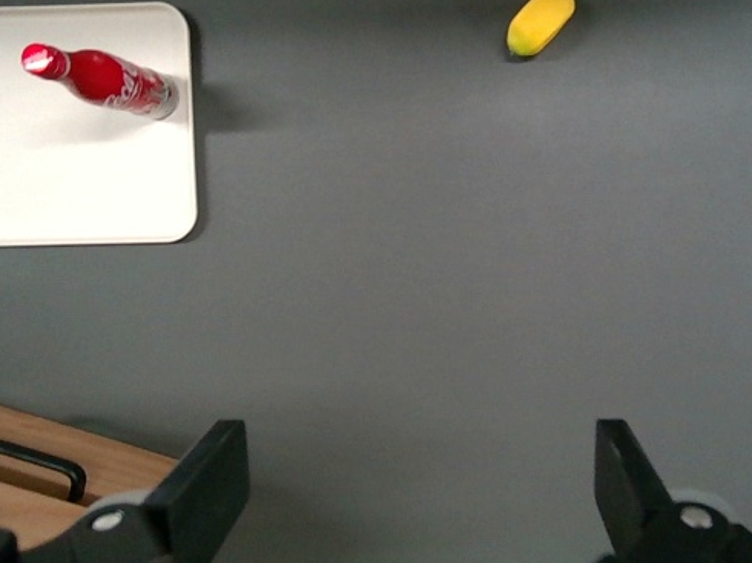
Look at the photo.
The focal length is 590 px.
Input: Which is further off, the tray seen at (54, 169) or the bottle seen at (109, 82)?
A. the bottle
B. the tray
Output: B
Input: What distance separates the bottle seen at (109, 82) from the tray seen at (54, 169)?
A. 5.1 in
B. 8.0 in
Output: B
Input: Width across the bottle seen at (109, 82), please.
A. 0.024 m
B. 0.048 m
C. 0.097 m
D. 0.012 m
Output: B
